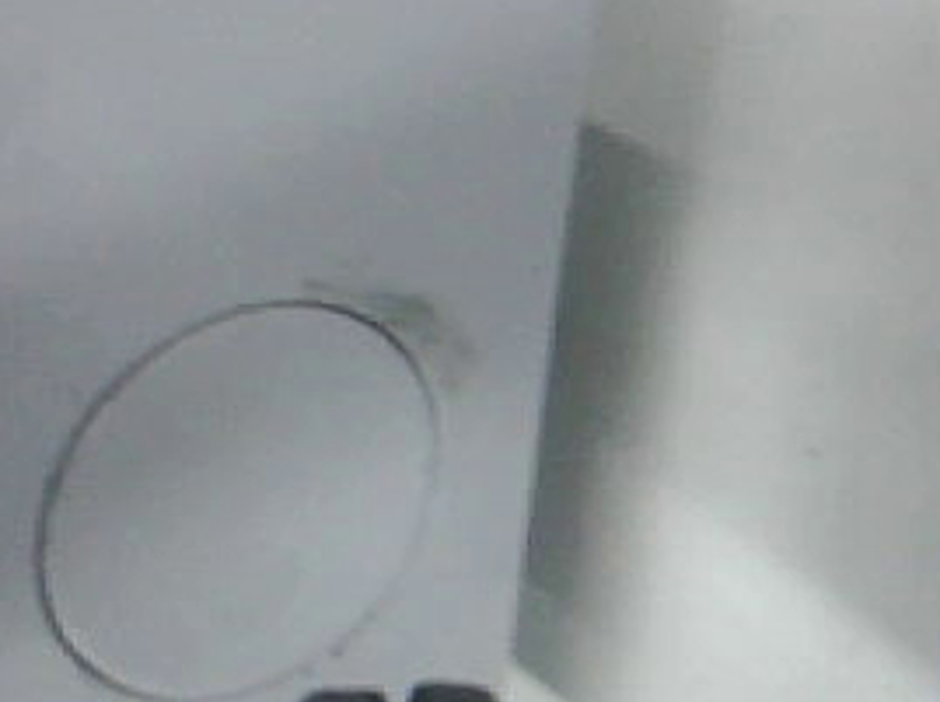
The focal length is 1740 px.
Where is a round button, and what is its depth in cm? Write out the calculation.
Position in the image: (242, 504)
Endpoints: (140, 701), (339, 304)
Size in the image = sqrt((339 - 140)^2 + (701 - 304)^2) = 444 px
Physical size: about 3.5 cm
Distance from the camera = focal length * physical size / size in the image = 1740 * 3.5 / 444 = 13.7 cm
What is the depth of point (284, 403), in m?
0.13
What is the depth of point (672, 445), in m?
0.16
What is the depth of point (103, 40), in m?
0.12
